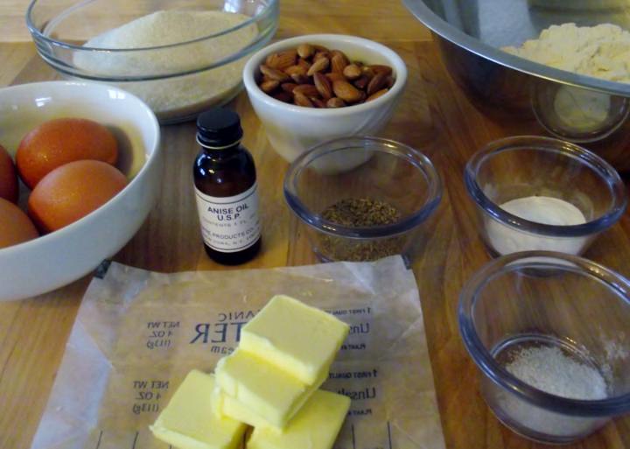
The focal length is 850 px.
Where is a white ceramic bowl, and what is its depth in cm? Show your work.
Position in the image: (324, 122)
Edge pixels: (261, 118), (406, 73)
Size in the image = sqrt((406 - 261)**2 + (118 - 73)**2) = 152 px
Actual size ~ 8.8 cm
Distance from the camera = focal length * actual size / size in the image = 850 * 8.8 / 152 = 49.2 cm
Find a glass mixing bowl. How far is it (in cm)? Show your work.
Position in the image: (542, 179)
Edge pixels: (465, 185), (626, 202)
Size in the image = sqrt((626 - 465)**2 + (202 - 185)**2) = 162 px
Actual size ~ 9.2 cm
Distance from the camera = focal length * actual size / size in the image = 850 * 9.2 / 162 = 48.3 cm
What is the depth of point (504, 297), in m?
0.433
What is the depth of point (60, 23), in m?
0.609
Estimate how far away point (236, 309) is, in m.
0.444
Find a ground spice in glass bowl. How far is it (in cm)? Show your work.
Position in the image: (363, 198)
Edge pixels: (284, 196), (440, 198)
Size in the image = sqrt((440 - 284)**2 + (198 - 196)**2) = 156 px
Actual size ~ 9.0 cm
Distance from the camera = focal length * actual size / size in the image = 850 * 9.0 / 156 = 49.0 cm
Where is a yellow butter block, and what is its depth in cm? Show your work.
Position in the image: (295, 338)
Edge pixels: (245, 325), (339, 348)
Size in the image = sqrt((339 - 245)**2 + (348 - 325)**2) = 97 px
Actual size ~ 4.4 cm
Distance from the camera = focal length * actual size / size in the image = 850 * 4.4 / 97 = 38.6 cm
